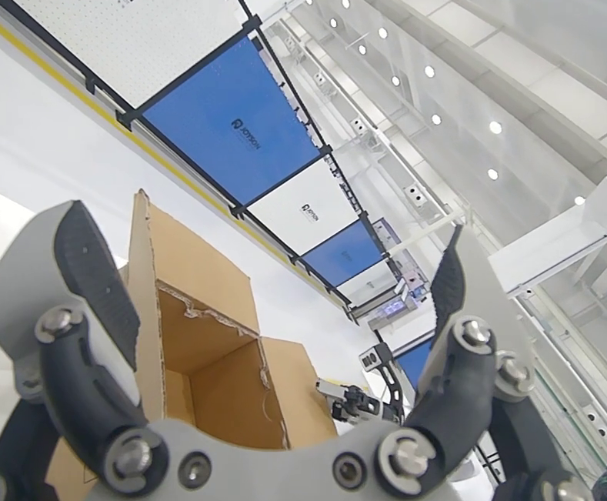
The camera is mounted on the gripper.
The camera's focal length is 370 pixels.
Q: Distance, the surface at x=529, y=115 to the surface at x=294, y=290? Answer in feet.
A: 21.5 ft
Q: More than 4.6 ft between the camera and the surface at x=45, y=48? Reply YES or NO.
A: YES
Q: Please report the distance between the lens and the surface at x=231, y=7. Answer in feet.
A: 6.7 ft
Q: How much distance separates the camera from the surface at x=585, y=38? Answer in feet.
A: 20.5 ft
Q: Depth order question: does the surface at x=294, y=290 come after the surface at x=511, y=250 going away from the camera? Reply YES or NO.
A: NO
